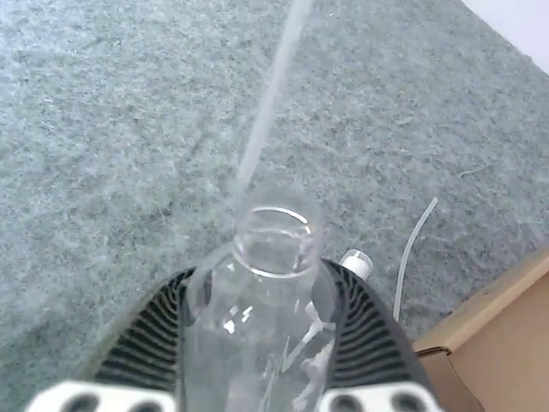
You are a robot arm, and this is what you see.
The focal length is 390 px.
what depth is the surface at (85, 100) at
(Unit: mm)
Around 252 mm
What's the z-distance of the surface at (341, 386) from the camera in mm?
Around 83 mm
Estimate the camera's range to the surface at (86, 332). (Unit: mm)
Around 191 mm
